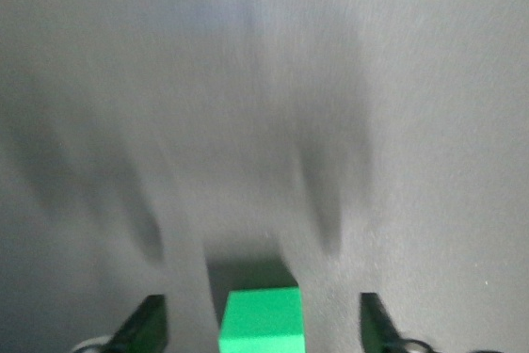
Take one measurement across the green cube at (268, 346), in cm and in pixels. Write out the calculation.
Real size ≈ 3.4 cm
Opposite edges: (219, 350), (305, 343)
Apparent size = sqrt((305 - 219)^2 + (350 - 343)^2) = 86 px
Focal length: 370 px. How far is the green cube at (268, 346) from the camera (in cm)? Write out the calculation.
Distance = focal length * real size / apparent size = 370 * 3.4 / 86 = 14.6 cm
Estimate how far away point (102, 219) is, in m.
0.171
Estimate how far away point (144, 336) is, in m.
0.129
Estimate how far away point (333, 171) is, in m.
0.168
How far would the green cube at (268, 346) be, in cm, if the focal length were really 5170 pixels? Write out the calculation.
Distance = focal length * real size / apparent size = 5170 * 3.4 / 86 = 204.4 cm
